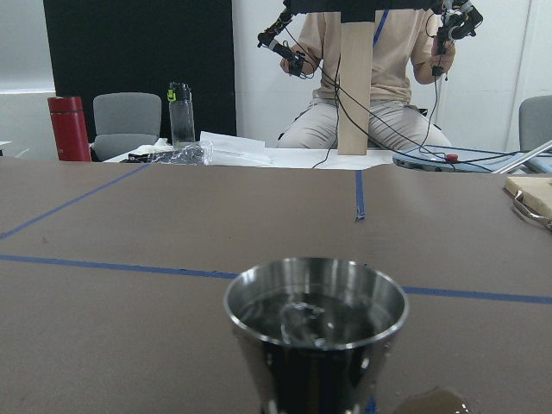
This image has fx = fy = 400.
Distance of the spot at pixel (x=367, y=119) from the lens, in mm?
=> Roughly 1255 millimeters from the viewpoint.
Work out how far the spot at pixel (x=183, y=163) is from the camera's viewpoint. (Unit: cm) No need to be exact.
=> I'd say 104 centimeters.
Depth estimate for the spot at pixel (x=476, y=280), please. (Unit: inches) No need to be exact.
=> Roughly 14 inches from the viewpoint.
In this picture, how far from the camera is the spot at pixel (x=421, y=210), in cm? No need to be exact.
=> I'd estimate 52 centimeters.
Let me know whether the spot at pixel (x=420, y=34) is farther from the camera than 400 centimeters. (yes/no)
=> no
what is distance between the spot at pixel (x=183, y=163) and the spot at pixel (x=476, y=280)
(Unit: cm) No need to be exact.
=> They're about 82 centimeters apart.
